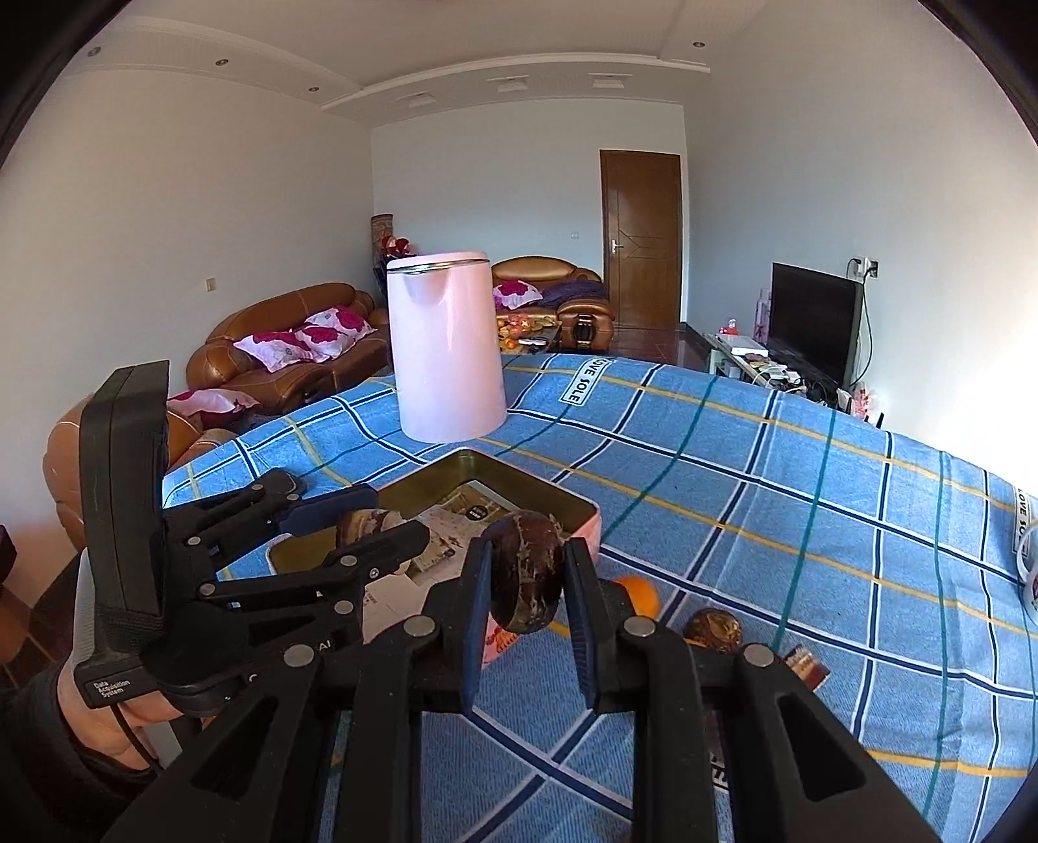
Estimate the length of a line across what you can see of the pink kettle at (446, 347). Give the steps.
Physical size: about 12.3 cm
Opposite edges: (392, 353), (497, 342)
Size in pixels = sqrt((497 - 392)^2 + (353 - 342)^2) = 106 px
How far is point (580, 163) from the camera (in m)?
3.419
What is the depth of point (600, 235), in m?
3.794
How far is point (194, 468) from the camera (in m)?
0.366
